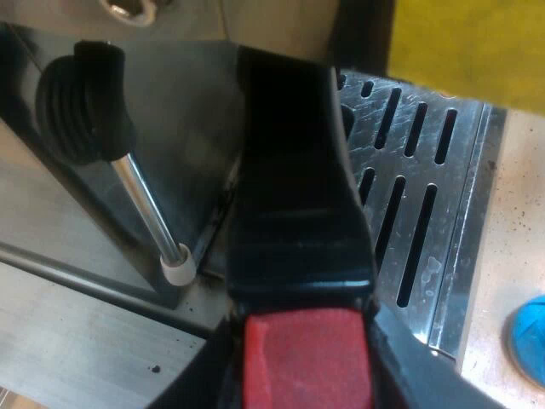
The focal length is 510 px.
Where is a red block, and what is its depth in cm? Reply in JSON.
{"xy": [305, 355], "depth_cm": 8.2}
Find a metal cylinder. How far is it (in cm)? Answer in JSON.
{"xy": [125, 166], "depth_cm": 15.2}
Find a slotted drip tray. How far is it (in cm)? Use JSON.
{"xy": [422, 145], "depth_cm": 27.2}
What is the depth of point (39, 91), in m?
0.124
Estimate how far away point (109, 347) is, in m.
0.234
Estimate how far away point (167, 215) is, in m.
0.202
